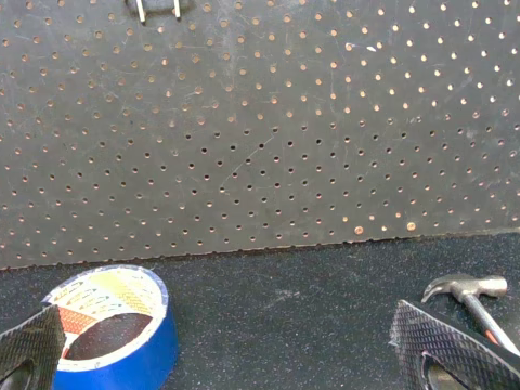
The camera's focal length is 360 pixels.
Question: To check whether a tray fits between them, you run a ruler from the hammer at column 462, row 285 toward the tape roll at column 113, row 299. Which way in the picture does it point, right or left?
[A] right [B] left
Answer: [B]

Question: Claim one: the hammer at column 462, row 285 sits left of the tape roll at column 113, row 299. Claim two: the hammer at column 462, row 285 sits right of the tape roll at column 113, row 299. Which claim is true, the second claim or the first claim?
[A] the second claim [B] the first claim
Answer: [A]

